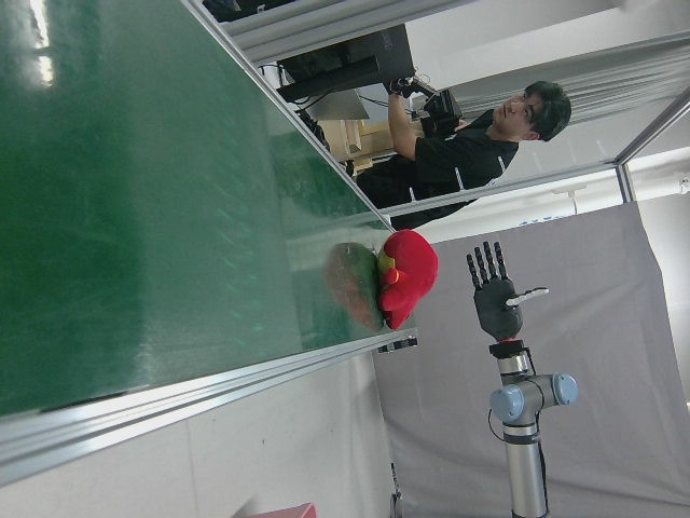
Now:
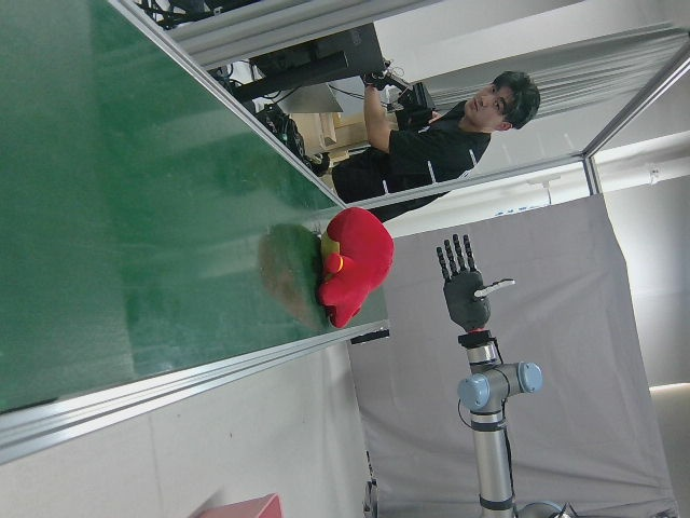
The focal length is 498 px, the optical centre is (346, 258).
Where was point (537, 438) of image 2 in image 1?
[568, 453]
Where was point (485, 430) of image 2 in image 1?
[519, 442]
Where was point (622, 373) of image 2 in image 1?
[658, 387]
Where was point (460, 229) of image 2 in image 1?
[490, 236]
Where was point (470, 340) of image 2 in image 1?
[502, 350]
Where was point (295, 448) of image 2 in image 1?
[324, 457]
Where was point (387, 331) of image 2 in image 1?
[415, 340]
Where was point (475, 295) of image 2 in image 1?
[507, 303]
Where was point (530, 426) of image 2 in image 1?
[561, 440]
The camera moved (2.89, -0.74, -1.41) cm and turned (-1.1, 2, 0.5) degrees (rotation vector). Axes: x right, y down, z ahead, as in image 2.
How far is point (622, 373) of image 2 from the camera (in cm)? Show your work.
Same point in image 1: (658, 387)
Lens distortion: small
Without the rotation = (658, 387) rotated by (1.1, -2, -0.5) degrees = (634, 372)
Shift in x = 634 - 622 = 12 px
Pixels from centre = 634 - 346 = 288 px
Depth = (focal length × move right - pixels from centre × move ahead) / shift = (498 × 2.89 - 288 × (-1.41)) / 12 = (1439.22 - (-406.08)) / 12 = 1845.3 / 12 = 153.8 cm
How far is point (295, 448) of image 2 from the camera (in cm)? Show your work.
Same point in image 1: (324, 457)
Lens distortion: small
Without the rotation = (324, 457) rotated by (1.1, -2, -0.5) degrees = (308, 447)
Shift in x = 308 - 295 = 13 px
Pixels from centre = 308 - 346 = -38 px
Depth = (focal length × move right - pixels from centre × move ahead) / shift = (498 × 2.89 - (-38) × (-1.41)) / 13 = (1439.22 - 53.58) / 13 = 1385.64 / 13 = 106.6 cm
